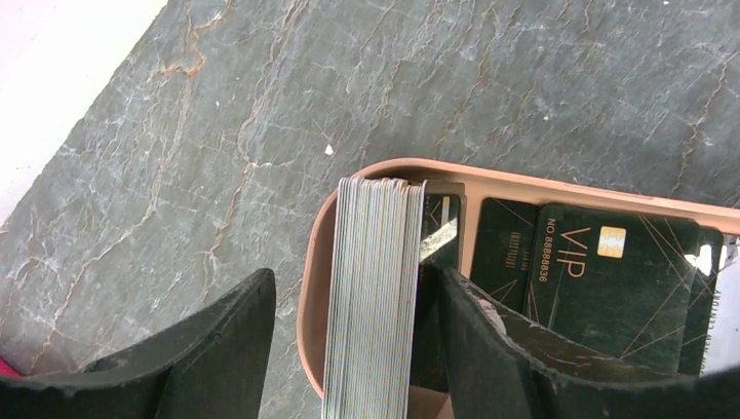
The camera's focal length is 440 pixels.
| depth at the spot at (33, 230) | 26.5 centimetres |
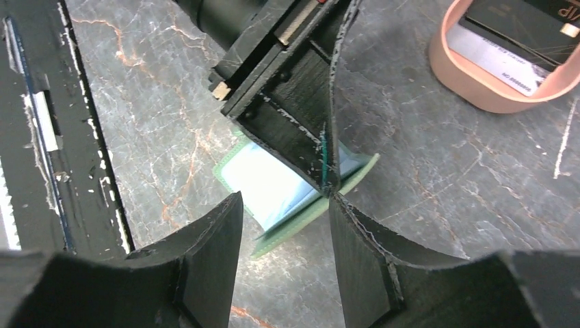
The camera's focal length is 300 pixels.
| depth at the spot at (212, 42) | 29.5 centimetres |
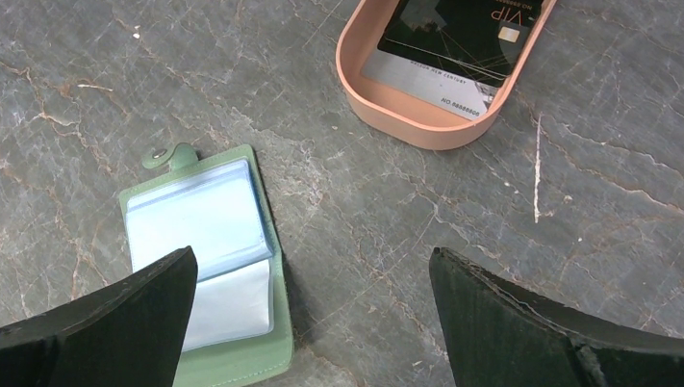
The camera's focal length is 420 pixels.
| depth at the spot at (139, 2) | 33.5 centimetres |
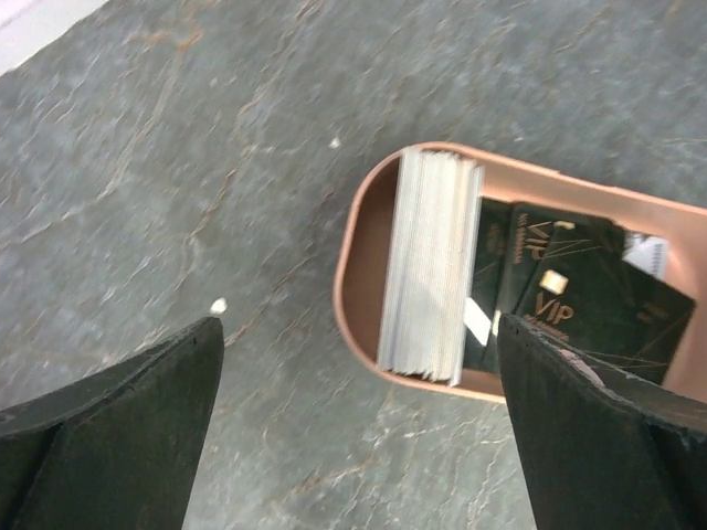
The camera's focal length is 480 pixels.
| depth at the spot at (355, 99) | 24.1 centimetres |
